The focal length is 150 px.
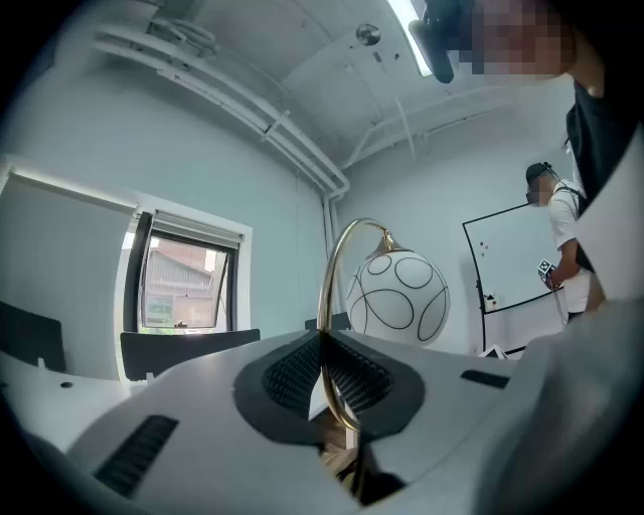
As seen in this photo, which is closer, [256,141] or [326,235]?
[256,141]

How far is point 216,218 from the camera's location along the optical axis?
949 mm

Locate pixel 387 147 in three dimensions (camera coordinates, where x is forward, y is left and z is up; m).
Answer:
(2.136, -1.120, 1.883)

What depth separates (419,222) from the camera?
67.88 inches

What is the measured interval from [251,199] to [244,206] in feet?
0.383

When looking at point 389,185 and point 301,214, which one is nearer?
point 301,214

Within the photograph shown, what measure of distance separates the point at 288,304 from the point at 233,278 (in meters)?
0.517

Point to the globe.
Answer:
(398, 298)

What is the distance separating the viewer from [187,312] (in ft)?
2.785

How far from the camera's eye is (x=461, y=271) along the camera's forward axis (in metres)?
1.370

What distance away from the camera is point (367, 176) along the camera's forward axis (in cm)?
224.1

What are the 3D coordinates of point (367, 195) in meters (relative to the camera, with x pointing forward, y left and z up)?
(2.178, -0.698, 0.949)

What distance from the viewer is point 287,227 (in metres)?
1.498

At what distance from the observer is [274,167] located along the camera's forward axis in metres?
1.534

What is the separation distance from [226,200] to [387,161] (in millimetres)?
2368

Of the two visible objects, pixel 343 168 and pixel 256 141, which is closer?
pixel 256 141

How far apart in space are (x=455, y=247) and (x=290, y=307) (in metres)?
1.928

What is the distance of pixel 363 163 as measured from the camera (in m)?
2.332

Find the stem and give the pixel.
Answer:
(326,302)
